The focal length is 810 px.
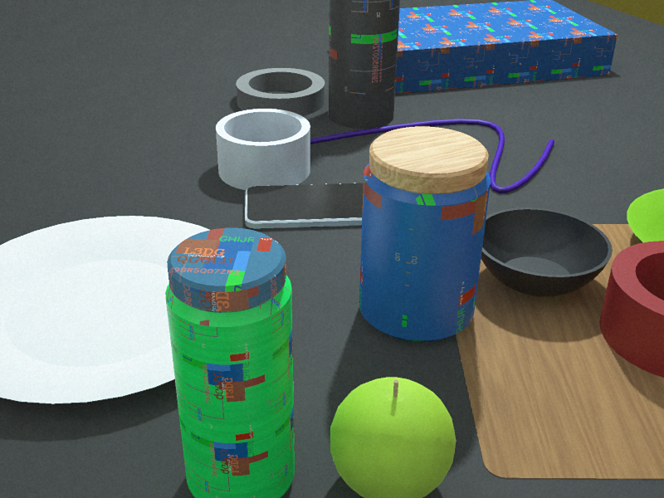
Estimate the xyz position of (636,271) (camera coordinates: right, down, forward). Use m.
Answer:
(0.221, 0.017, 0.591)

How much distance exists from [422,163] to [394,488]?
20.8 centimetres

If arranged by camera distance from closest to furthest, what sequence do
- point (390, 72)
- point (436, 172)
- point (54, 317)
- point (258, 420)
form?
1. point (258, 420)
2. point (436, 172)
3. point (54, 317)
4. point (390, 72)

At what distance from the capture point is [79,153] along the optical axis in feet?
2.790

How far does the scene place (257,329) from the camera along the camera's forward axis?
384 millimetres

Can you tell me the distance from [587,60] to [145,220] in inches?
25.39

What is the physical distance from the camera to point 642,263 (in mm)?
595

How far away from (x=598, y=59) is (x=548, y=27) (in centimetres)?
7.7

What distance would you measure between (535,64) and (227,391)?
2.539 feet

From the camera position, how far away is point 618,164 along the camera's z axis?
841 millimetres

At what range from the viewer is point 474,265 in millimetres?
562

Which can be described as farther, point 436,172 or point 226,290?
point 436,172

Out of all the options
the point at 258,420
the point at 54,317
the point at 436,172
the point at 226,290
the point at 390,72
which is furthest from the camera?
the point at 390,72

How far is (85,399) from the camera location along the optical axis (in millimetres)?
504

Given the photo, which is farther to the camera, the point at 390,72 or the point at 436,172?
the point at 390,72

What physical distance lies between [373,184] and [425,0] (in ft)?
3.099

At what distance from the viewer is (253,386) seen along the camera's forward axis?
0.400m

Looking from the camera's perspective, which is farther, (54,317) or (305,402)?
(54,317)

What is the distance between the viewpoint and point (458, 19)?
109.6cm

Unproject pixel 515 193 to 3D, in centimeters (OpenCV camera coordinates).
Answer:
(17.7, -5.3, 78.3)

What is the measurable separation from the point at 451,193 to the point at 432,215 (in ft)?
0.060

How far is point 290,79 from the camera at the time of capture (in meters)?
1.005

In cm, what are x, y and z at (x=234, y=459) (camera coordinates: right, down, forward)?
(-5.1, 10.9, 42.2)
